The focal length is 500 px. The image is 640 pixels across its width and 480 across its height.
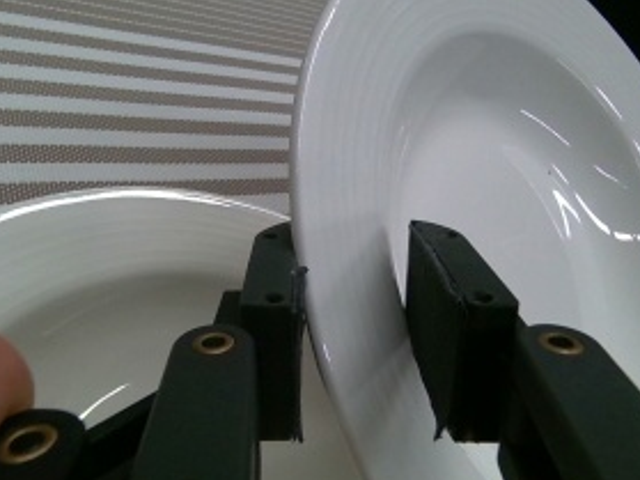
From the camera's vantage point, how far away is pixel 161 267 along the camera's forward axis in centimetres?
15.5

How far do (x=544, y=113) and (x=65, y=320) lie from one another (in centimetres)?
17.5

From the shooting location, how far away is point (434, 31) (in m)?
0.124

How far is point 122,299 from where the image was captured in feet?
0.496

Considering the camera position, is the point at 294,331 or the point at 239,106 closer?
the point at 294,331

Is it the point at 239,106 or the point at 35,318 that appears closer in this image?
the point at 35,318

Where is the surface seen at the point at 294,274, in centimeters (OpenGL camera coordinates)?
(-0.4, -0.6, -8.5)

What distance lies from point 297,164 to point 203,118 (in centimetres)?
21.4

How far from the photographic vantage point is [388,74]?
0.106 metres

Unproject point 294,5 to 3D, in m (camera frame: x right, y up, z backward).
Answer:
(-0.023, 0.210, -0.445)

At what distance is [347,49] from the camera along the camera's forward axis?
0.096m

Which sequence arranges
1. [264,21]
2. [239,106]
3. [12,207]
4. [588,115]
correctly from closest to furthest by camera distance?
[12,207] → [588,115] → [239,106] → [264,21]

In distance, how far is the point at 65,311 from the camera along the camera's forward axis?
139 millimetres

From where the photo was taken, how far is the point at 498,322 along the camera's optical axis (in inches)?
2.89

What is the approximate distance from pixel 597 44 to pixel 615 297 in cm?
9.5

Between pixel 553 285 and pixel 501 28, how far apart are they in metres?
0.090

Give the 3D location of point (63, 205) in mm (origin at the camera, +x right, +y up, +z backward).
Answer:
(-74, 10, -141)

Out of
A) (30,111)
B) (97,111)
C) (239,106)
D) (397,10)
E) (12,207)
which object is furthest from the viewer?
(239,106)

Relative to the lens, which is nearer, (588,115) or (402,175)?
(402,175)

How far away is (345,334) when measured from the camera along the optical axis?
89mm

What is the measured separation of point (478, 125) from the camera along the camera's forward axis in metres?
0.172

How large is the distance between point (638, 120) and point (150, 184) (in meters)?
0.210

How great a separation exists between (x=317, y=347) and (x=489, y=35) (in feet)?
0.376
